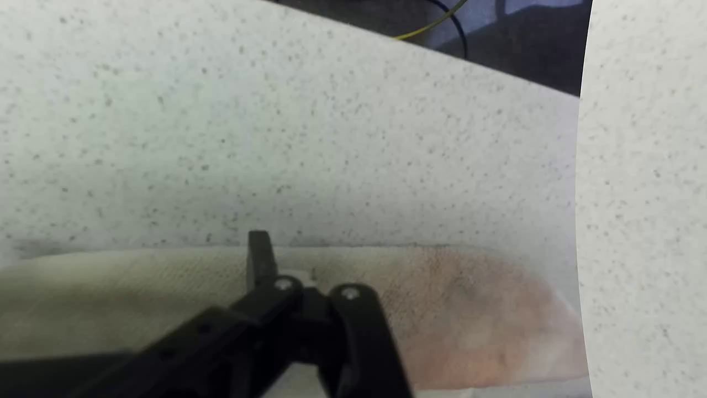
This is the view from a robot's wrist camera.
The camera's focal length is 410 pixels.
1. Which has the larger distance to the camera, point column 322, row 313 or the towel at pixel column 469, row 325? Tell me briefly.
Farther: the towel at pixel column 469, row 325
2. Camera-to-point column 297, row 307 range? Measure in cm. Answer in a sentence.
It's 11.1 centimeters away.
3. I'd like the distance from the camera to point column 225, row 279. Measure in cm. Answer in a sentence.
It's roughly 16.4 centimeters from the lens.
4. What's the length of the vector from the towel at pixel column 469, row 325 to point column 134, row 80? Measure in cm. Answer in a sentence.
That's roughly 17.3 centimeters.
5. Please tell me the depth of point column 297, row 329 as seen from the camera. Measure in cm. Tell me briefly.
10.6 centimeters from the camera.
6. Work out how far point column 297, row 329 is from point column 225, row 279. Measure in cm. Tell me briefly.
roughly 6.8 centimeters
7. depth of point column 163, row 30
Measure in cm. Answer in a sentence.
That's 15.8 centimeters.
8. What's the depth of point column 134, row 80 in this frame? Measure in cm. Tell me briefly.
16.3 centimeters.
